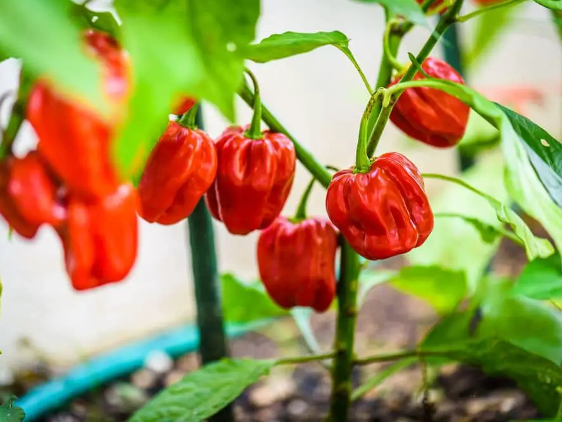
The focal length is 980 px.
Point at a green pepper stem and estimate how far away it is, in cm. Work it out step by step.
Location: (256, 110)
Opposite edges: (251, 71), (255, 138)
Apparent span = sqrt((255 - 251)**2 + (138 - 71)**2) = 67 px
True span ~ 2.8 cm
Depth = focal length * true span / apparent span = 980 * 2.8 / 67 = 41.0 cm
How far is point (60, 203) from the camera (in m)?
0.30
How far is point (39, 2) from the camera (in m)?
0.27
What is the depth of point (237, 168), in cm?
40.8
